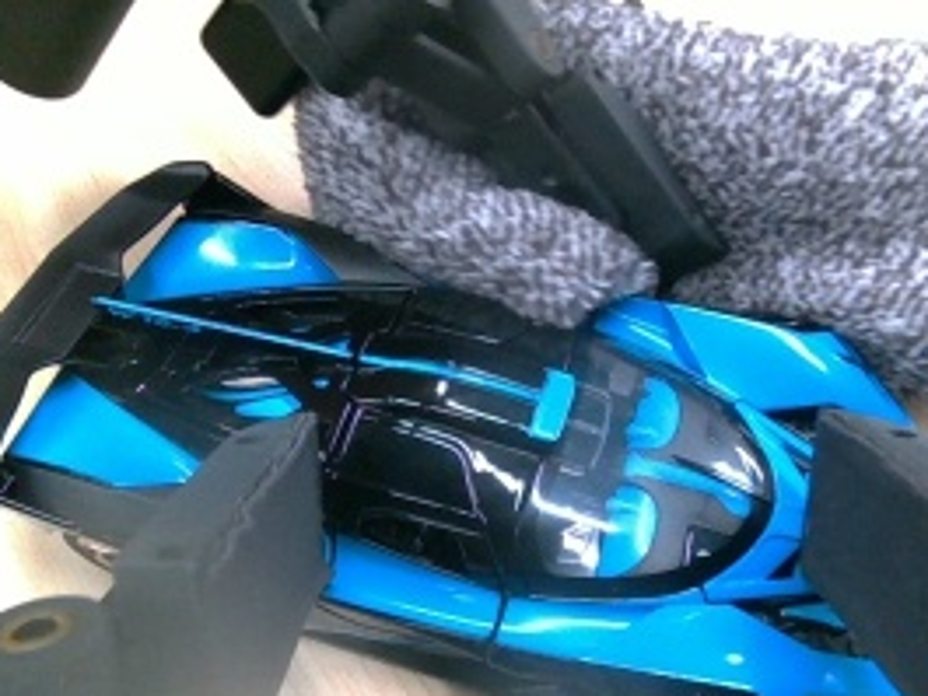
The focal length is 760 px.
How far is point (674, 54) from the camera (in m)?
0.115
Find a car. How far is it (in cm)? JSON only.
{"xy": [565, 466], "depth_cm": 10.2}
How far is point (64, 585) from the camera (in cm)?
12.9
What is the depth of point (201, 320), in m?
0.121
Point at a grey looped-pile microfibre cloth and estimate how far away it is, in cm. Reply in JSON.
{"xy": [922, 180], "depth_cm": 11.3}
